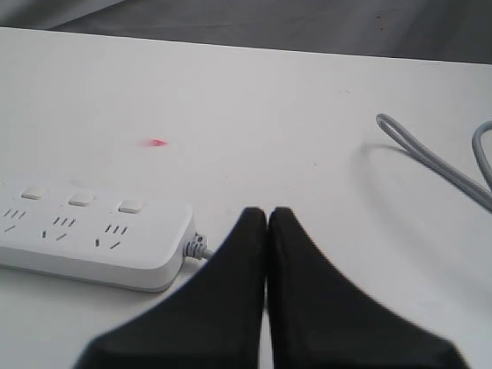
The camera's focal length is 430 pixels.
Seen from the wrist camera, the switch at (130,206) is offset from the fingertips by 10.3 cm to the left.
Seen from the wrist camera, the power strip is offset from the fingertips by 14.8 cm to the left.
Measured from the camera, the power strip is 32.2 cm away.
In the gripper's forward direction, the gap from the tips to the switch at (130,206) measures 20.4 cm.
